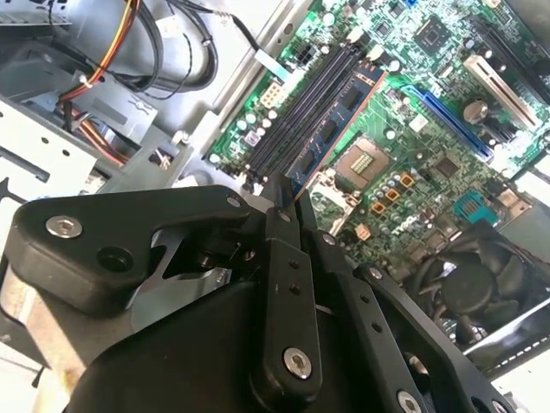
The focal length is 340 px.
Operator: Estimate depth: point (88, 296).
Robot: 64 millimeters.
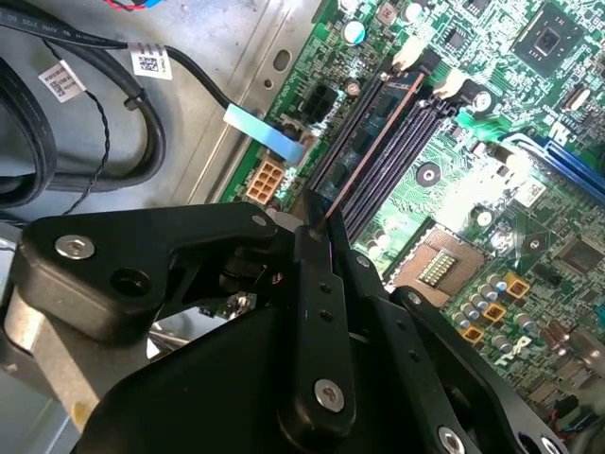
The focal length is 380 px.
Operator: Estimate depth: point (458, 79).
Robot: 144 millimeters.
